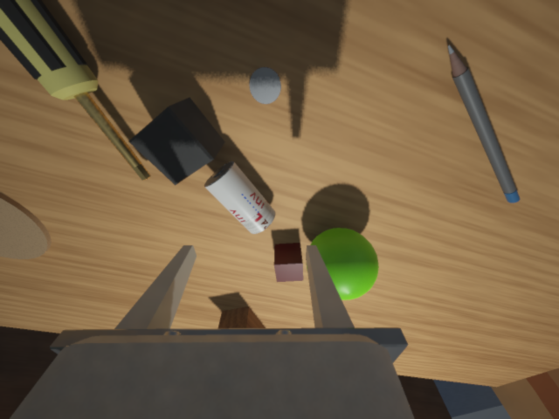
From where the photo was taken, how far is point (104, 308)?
268 millimetres

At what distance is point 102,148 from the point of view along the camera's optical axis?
142 mm

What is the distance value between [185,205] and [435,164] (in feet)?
0.64

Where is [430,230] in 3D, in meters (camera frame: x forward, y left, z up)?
(0.186, -0.137, -0.019)

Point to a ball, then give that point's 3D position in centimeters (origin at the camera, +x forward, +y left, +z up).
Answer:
(348, 261), at (14.2, -4.8, -3.6)

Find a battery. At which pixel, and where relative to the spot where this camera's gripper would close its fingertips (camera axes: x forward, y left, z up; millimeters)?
(240, 197), offset (21, 10, 31)

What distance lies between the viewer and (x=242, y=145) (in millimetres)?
141

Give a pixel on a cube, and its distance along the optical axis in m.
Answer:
(288, 262), 0.178 m

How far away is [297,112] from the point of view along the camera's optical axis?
0.420 feet

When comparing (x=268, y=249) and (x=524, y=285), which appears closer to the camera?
(x=268, y=249)

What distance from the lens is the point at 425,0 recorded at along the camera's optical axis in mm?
99

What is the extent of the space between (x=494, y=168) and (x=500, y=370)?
522 mm

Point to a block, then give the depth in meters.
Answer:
(178, 140), 0.107 meters

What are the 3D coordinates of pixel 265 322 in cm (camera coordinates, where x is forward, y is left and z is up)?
(29.1, 2.0, -16.0)

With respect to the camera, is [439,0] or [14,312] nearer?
[439,0]

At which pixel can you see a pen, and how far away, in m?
(482, 125), 0.126 m

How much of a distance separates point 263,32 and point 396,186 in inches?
5.30

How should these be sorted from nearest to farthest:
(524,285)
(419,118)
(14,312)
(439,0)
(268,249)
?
(439,0), (419,118), (268,249), (524,285), (14,312)

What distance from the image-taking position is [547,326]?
0.30 m

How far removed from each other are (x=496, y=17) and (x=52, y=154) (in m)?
0.28

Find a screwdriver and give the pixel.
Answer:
[57,65]

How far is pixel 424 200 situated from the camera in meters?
0.17

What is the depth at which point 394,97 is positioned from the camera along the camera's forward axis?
12.3 cm
